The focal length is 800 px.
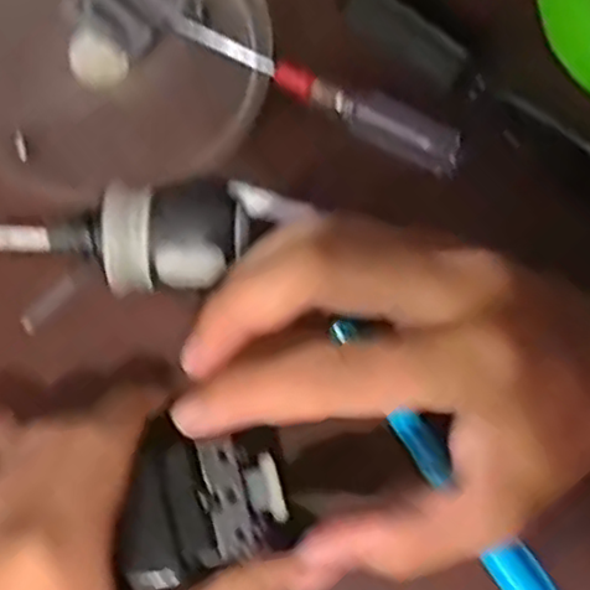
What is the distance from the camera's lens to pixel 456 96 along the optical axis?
13.18 inches

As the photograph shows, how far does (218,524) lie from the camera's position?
0.23 m

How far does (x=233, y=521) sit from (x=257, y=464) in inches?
0.95

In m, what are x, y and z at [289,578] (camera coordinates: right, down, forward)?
(-0.002, 0.087, 0.238)

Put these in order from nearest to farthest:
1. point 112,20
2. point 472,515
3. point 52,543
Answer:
point 52,543 < point 472,515 < point 112,20

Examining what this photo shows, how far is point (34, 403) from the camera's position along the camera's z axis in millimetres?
280

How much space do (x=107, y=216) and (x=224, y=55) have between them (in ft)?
0.31

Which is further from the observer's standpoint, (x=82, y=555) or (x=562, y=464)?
(x=562, y=464)

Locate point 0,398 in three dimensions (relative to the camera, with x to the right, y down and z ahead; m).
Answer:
(-0.108, 0.038, 0.283)

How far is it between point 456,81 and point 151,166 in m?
0.13

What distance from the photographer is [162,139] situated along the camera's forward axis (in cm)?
33.0

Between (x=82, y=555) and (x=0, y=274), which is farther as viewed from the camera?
(x=0, y=274)

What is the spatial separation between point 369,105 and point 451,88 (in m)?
0.04

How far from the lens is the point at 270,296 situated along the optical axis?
0.707 ft

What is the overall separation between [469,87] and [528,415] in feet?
0.52

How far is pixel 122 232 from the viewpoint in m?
0.27

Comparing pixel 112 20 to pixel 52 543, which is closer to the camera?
pixel 52 543

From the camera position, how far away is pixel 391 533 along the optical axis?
8.72 inches

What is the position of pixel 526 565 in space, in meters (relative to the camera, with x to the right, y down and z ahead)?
(0.080, 0.094, 0.273)

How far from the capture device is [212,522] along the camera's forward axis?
9.12 inches

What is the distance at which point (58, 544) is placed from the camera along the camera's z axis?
0.20 m

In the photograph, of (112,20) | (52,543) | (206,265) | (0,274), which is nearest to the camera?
(52,543)
